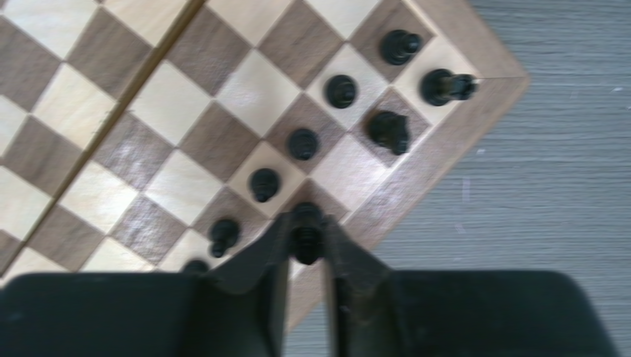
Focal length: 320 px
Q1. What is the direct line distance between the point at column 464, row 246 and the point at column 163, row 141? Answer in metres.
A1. 0.19 m

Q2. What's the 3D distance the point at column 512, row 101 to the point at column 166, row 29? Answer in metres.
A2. 0.17 m

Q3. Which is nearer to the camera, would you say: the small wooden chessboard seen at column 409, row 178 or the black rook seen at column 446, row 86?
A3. the black rook

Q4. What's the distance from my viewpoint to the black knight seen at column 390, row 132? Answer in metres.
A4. 0.14 m

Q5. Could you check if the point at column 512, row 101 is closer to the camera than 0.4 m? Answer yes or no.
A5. yes

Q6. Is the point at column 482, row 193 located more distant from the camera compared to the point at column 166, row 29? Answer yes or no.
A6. yes

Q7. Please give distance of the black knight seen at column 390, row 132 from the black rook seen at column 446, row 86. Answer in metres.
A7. 0.03 m

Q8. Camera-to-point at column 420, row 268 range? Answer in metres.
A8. 0.22 m

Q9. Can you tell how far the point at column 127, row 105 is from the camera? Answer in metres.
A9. 0.15 m

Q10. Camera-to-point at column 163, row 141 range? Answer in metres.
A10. 0.16 m

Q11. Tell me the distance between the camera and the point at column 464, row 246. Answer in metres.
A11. 0.21 m

